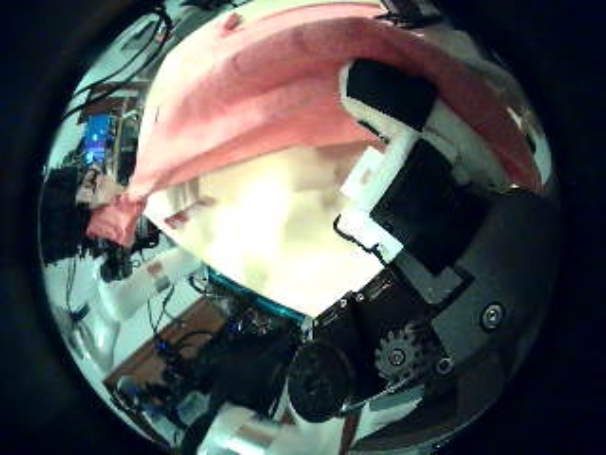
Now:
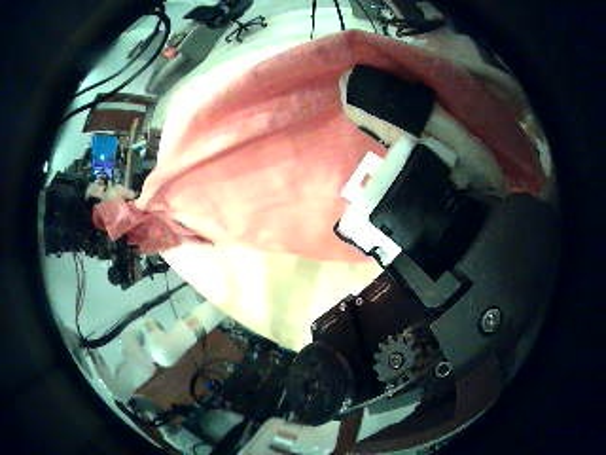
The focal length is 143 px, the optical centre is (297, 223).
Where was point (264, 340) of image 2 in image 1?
[240, 296]
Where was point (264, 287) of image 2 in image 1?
[225, 189]
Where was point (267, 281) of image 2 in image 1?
[229, 177]
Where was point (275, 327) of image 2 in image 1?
[243, 259]
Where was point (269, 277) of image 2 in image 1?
[231, 170]
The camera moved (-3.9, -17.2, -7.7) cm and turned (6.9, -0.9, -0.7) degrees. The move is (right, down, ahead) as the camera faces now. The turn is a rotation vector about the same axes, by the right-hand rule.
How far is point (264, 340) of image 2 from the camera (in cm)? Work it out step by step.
Match in image 1: (240, 296)
Lens distortion: too large to triangulate
Depth by eye ≈ 42.0 cm
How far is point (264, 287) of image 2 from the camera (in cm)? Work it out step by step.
Match in image 1: (225, 189)
Lens distortion: too large to triangulate
Depth by eye ≈ 29.9 cm
